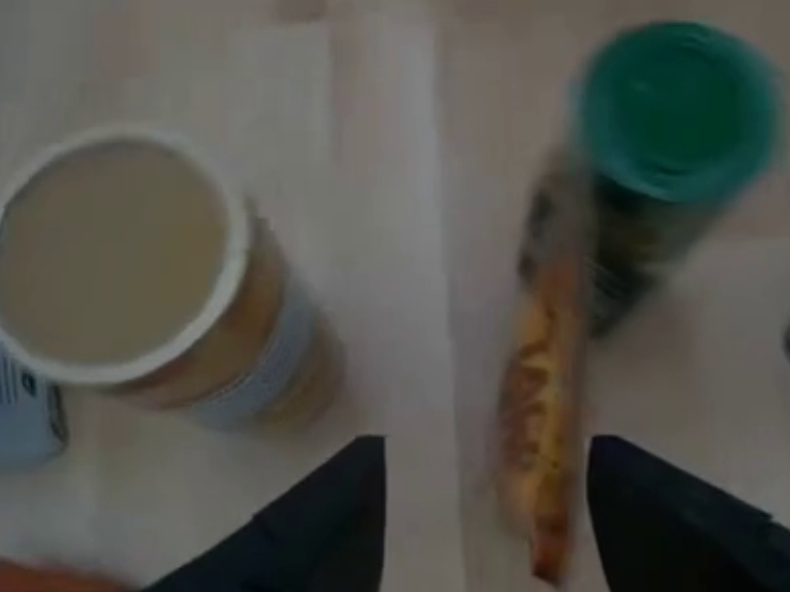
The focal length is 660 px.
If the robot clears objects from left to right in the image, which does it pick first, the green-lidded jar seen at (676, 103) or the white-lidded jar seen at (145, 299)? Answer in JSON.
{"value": "the white-lidded jar"}
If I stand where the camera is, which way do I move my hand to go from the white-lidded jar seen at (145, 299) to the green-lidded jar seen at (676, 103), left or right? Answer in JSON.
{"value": "right"}
